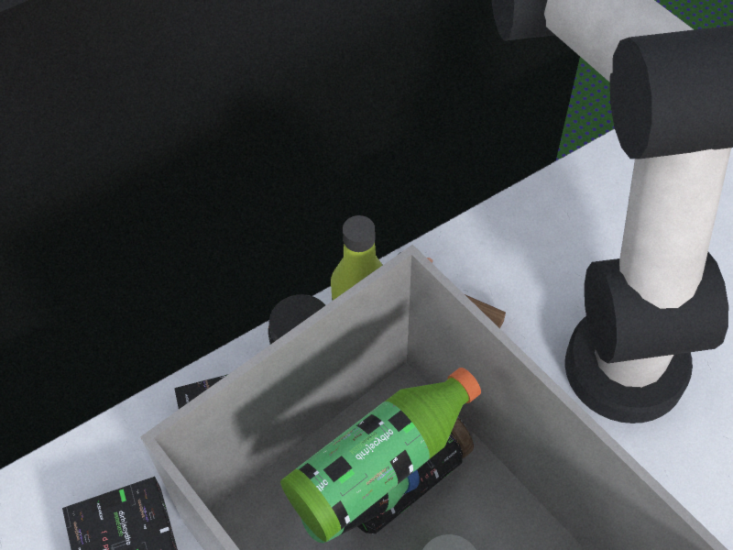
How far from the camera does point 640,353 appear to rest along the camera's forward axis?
3.166 feet

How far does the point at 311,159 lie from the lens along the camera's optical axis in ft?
4.37

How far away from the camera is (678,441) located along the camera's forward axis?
106.6cm

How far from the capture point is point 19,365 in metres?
1.30

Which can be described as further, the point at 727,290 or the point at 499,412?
the point at 727,290

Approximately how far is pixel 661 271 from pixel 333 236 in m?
0.67

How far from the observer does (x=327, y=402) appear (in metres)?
1.04

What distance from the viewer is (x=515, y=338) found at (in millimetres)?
1134

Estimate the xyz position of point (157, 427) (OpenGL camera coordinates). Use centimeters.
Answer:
(-17.5, -12.8, -84.4)

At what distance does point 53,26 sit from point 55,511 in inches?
19.06

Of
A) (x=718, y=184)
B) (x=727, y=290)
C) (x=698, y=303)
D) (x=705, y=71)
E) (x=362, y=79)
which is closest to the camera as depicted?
(x=705, y=71)

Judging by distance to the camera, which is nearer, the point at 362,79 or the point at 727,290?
the point at 727,290

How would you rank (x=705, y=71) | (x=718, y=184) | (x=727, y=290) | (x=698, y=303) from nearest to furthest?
(x=705, y=71), (x=718, y=184), (x=698, y=303), (x=727, y=290)

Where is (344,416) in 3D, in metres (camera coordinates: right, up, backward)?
(-0.023, -0.152, -1.083)

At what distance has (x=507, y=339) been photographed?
2.900 ft

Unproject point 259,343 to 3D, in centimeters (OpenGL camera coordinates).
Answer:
(-12.0, -7.7, -113.5)

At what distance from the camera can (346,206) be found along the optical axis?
146.9cm

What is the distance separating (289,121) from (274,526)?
1.638 feet

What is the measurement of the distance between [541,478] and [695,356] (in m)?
0.26

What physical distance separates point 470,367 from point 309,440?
206 mm

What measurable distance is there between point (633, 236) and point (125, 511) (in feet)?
1.83

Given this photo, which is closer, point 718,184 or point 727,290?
point 718,184

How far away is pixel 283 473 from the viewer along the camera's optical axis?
104.9 centimetres
